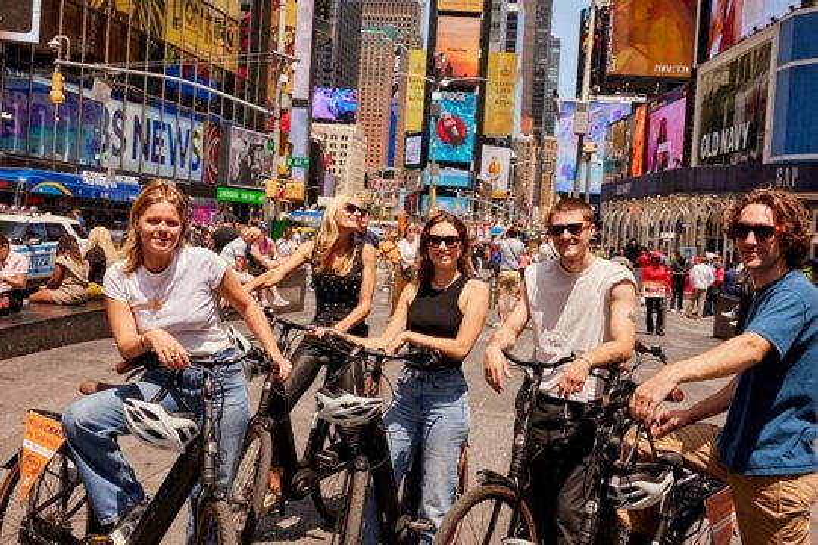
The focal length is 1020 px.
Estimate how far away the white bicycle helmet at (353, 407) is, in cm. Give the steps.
Edge pixels: (314, 399), (382, 408)
True size ≈ 29.6 cm
Size in pixels = √((382 − 314)² + (408 − 399)²) = 69 px
Depth = focal length × true size / size in pixels = 1020 × 29.6 / 69 = 437.6 cm
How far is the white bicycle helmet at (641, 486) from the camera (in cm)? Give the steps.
Edge pixels: (608, 485), (672, 485)
True size ≈ 26.3 cm
Size in pixels = 672 − 608 = 64 px
Depth = focal length × true size / size in pixels = 1020 × 26.3 / 64 = 419.2 cm
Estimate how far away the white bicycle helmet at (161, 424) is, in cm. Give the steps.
Edge pixels: (123, 405), (197, 434)
True size ≈ 32.0 cm
Size in pixels = √((197 − 123)² + (434 − 405)²) = 79 px
Depth = focal length × true size / size in pixels = 1020 × 32.0 / 79 = 413.2 cm
